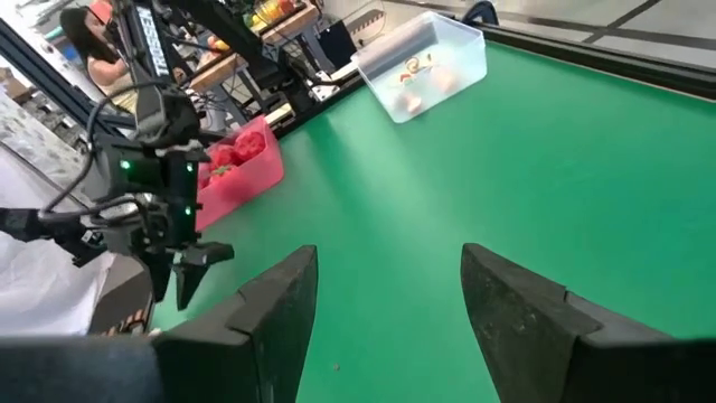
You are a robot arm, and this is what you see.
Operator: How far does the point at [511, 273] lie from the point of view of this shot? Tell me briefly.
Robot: Looking through the camera, the point at [511, 273] is about 3.3 inches away.
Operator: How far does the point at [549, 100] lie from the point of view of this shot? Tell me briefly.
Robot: Looking through the camera, the point at [549, 100] is about 19.0 inches away.
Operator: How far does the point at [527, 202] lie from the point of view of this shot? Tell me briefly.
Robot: Looking through the camera, the point at [527, 202] is about 15.1 inches away.
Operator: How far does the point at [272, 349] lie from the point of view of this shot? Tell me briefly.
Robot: Looking through the camera, the point at [272, 349] is about 2.6 inches away.
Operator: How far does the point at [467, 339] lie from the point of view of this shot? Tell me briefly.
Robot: Looking through the camera, the point at [467, 339] is about 12.2 inches away.
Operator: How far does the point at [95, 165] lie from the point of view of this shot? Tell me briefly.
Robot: Looking through the camera, the point at [95, 165] is about 16.5 inches away.
